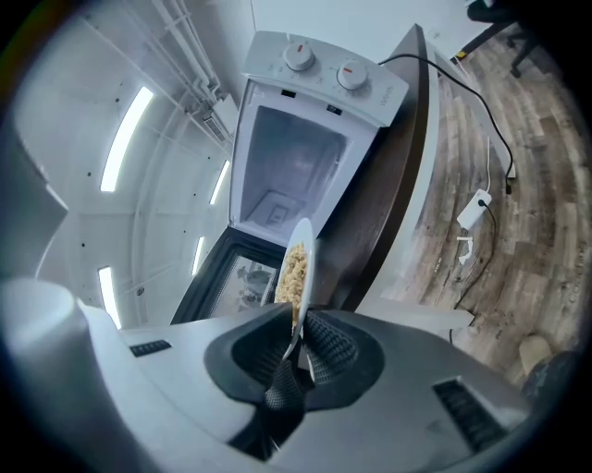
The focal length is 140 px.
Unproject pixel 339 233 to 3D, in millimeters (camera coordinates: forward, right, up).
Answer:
(267, 83, 1)

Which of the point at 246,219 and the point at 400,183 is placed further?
the point at 246,219

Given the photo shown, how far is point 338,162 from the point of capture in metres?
0.279

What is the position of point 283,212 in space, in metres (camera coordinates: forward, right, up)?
(0.513, -0.049, 0.078)

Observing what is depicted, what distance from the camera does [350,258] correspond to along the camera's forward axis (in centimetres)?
19.6

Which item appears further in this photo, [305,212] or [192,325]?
[305,212]

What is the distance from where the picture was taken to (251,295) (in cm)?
28.5

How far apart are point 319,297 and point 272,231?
0.220 meters

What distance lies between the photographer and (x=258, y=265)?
333mm

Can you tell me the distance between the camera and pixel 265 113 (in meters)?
0.205

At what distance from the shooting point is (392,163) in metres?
0.157

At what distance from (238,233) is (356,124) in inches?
13.77

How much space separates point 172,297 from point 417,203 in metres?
5.430

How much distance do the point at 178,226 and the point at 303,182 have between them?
390.6 centimetres

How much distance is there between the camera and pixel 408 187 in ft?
0.448

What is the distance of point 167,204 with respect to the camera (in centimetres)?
238.6

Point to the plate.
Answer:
[308, 249]

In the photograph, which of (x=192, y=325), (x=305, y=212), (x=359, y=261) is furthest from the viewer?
(x=305, y=212)
